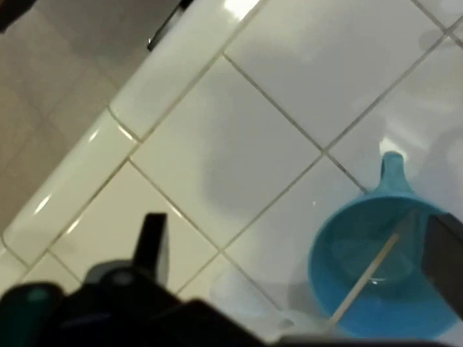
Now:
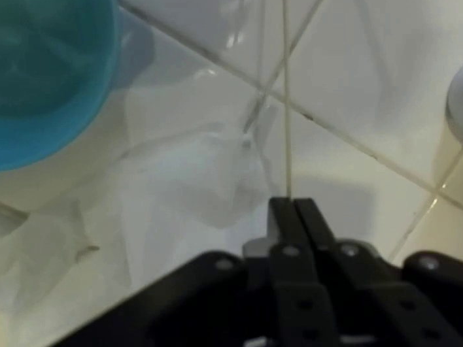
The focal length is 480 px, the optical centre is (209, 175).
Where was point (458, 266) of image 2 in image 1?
on the gripper
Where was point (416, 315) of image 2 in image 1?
on the gripper
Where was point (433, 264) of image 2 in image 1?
on the gripper
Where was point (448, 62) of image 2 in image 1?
out of view
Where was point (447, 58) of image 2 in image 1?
out of view
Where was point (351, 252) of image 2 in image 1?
on the gripper
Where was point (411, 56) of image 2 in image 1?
out of view
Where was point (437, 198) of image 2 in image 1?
out of view
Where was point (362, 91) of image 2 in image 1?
out of view
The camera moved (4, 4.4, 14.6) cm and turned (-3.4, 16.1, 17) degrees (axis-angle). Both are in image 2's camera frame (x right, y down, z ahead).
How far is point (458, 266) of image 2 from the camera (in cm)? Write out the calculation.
Same point in image 1: it moves with the camera, so can't triangulate
Depth ≈ 11.9 cm
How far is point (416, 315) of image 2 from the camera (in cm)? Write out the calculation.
Same point in image 1: it moves with the camera, so can't triangulate
Depth ≈ 9.4 cm
